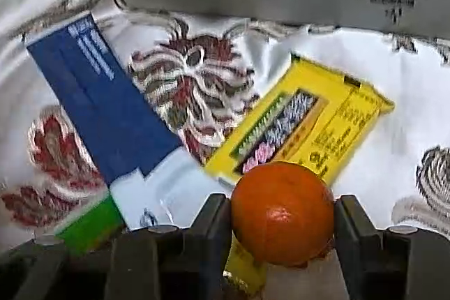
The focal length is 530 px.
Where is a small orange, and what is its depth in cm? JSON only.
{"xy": [282, 211], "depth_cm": 13.0}
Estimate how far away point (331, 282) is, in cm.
19.5
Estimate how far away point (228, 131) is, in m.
0.25
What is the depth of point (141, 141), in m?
0.23
